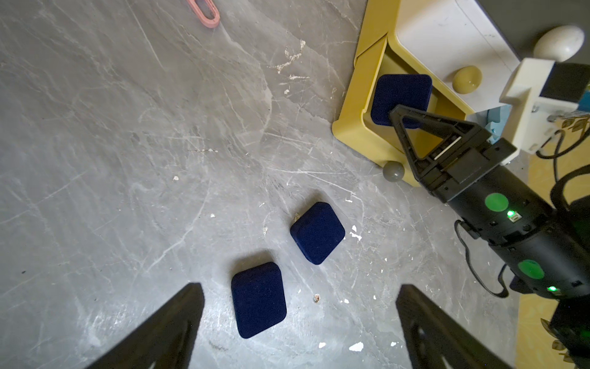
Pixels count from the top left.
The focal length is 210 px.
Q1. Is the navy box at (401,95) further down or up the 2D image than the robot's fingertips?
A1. The navy box at (401,95) is further up in the 2D image.

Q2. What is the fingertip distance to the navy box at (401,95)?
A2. The gap is 25.1 centimeters.

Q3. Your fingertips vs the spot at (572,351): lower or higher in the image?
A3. In the image, the fingertips appear higher than the spot at (572,351).

